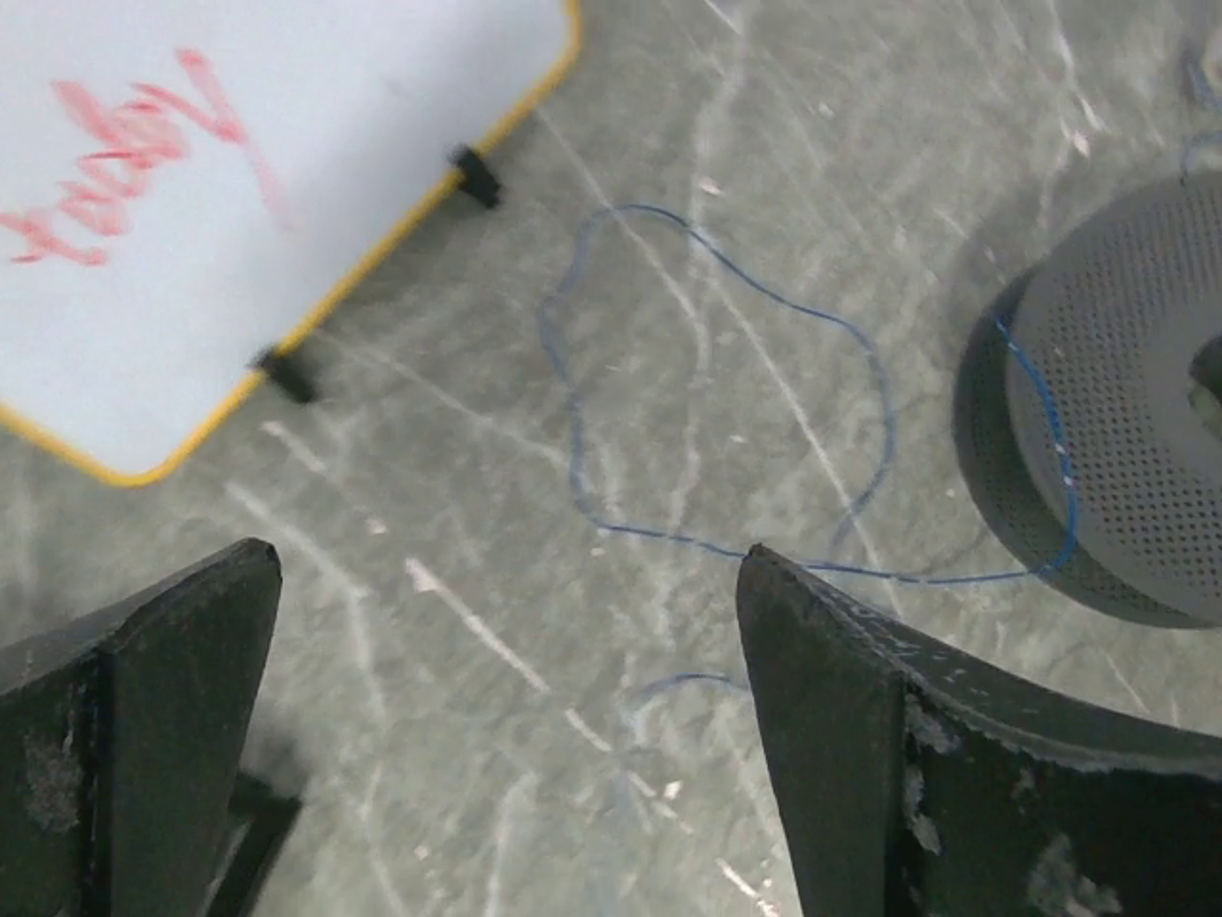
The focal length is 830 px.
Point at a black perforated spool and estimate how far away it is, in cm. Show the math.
Location: (1203, 266)
Edges: (1180, 182), (1180, 610)
Size in the image = 610 - 182 = 428 px
Actual size: about 18.6 cm
Depth = focal length * actual size / size in the image = 830 * 18.6 / 428 = 36.1 cm
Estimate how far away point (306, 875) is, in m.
0.416
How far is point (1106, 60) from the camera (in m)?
0.442
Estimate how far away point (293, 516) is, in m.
0.450
